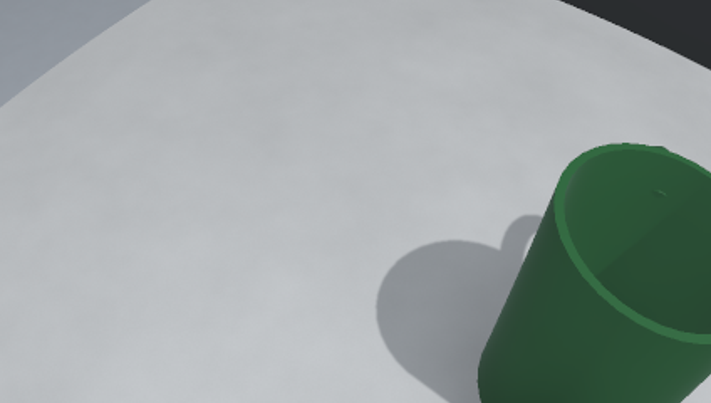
Could you estimate how far the mug at (654,267) is from the camera?
=> 22.5 centimetres
Assess if point (539,128) is at a larger distance from the camera than point (299,217). Return a boolean.
=> True
what is distance of point (456,188) to the camera
=> 31.6 centimetres
